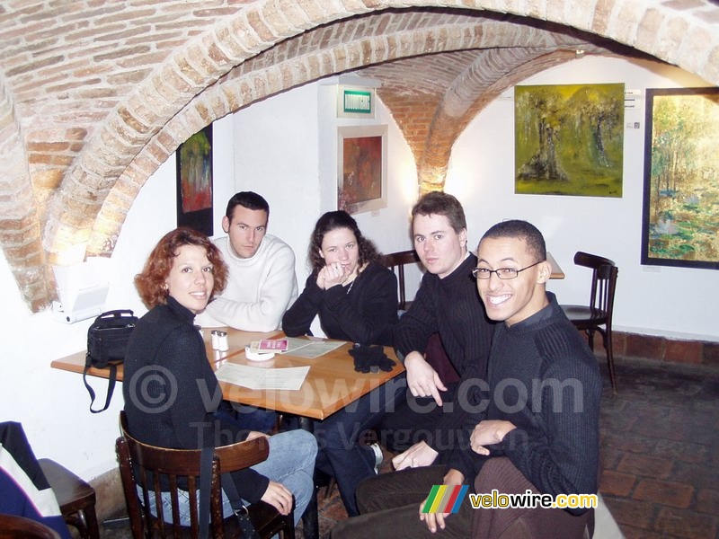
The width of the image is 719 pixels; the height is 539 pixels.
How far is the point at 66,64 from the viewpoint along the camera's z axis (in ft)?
12.2

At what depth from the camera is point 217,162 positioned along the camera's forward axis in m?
5.68

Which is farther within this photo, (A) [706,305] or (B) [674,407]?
(A) [706,305]

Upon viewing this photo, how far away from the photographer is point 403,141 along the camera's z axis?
765 centimetres

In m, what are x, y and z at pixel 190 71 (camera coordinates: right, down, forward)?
(-0.84, -0.98, 3.67)

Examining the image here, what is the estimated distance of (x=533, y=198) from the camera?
7578mm

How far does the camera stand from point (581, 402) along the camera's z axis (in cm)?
221

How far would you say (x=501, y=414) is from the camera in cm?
254

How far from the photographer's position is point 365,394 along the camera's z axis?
383 cm

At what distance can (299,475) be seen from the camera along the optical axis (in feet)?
10.8

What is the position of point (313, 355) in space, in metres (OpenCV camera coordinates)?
(-0.25, 0.46, 3.97)

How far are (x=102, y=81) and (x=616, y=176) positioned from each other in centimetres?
507

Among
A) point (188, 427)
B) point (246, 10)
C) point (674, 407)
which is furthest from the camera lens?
point (674, 407)

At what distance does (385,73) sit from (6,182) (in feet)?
12.1

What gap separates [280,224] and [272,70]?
5.67 feet

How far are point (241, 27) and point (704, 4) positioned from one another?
2.03 metres

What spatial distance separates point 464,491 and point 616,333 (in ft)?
16.0

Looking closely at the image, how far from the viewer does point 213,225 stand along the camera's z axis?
5.56 metres

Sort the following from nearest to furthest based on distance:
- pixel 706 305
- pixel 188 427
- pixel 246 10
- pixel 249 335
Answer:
pixel 188 427 < pixel 246 10 < pixel 249 335 < pixel 706 305

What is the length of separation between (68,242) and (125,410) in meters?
1.37

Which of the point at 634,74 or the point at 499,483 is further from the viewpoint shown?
the point at 634,74

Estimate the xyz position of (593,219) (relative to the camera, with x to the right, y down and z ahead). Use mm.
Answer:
(2308, -492, 7289)

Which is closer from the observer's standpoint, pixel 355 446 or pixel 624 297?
pixel 355 446
